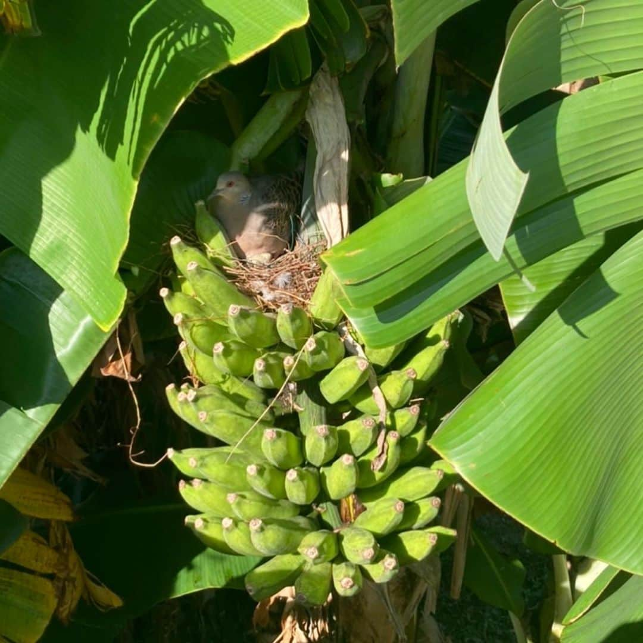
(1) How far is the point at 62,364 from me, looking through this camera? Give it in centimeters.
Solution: 239.9
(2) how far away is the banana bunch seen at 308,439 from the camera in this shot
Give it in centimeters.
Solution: 230.3
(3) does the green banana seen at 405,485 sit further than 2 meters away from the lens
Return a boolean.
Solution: True
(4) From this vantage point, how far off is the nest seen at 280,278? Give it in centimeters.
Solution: 236.8
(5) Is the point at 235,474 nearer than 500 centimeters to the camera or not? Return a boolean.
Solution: True
